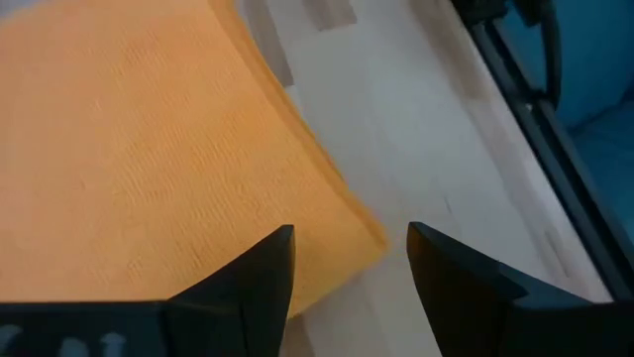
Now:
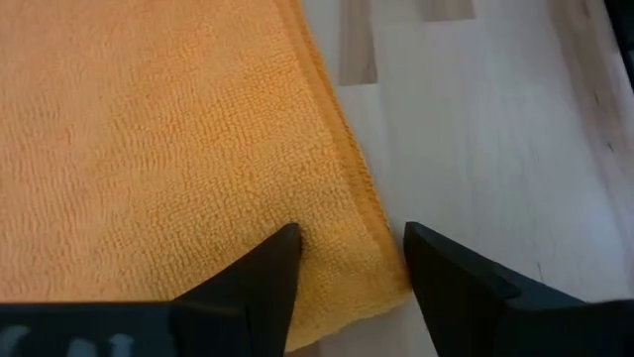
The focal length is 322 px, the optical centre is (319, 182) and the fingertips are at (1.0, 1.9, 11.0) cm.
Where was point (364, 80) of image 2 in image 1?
[285, 83]
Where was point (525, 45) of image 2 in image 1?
[397, 37]
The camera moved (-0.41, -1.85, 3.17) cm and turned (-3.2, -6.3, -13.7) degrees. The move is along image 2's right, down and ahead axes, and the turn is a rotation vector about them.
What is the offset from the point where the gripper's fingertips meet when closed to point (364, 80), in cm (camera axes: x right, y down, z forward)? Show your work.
Same point in image 1: (285, 83)
Lens distortion: small
Corrected for the turn = (285, 83) rotated by (3.2, 6.3, 13.7) degrees = (347, 62)
Shift in y = 62 - 80 = -18 px
Pixels from centre = 62 - 182 = -120 px
Depth = (focal length * move down - pixels from centre * move ahead) / shift = (322 * (-1.85) - (-120) * 3.17) / (-18) = (-595.7 - (-380.4)) / (-18) = -215.3 / (-18) = 12.0 cm
Right of the camera = (x - centre x) * depth / focal length = (364 - 319) * 12.0 / 322 = 1.7 cm
Down from the camera = (y - centre y) * depth / focal length = (80 - 182) * 12.0 / 322 = -3.8 cm
Offset = (right, down, depth) - fingertips = (1.7, -3.8, 12.0) - (1.0, 1.9, 11.0) = (0.7, -5.7, 1.0) cm
Would the fingertips close on that exact spot? no
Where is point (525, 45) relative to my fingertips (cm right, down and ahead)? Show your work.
Same point in image 1: (397, 37)
Lens distortion: small
Corrected for the turn = (397, 37) rotated by (3.2, 6.3, 13.7) degrees = (475, 37)
Shift in x = 475 - 525 = -50 px
Pixels from centre = 475 - 319 = 156 px
Depth = (focal length * move right - pixels from centre * move ahead) / shift = (322 * (-0.41) - 156 * 3.17) / (-50) = (-132.02 - 494.52) / (-50) = -626.54 / (-50) = 12.5 cm
Right of the camera = (x - centre x) * depth / focal length = (525 - 319) * 12.5 / 322 = 8.0 cm
Down from the camera = (y - centre y) * depth / focal length = (45 - 182) * 12.5 / 322 = -5.3 cm
Offset = (right, down, depth) - fingertips = (8.0, -5.3, 12.5) - (1.0, 1.9, 11.0) = (7.0, -7.2, 1.5) cm
Would the fingertips close on that exact spot? no
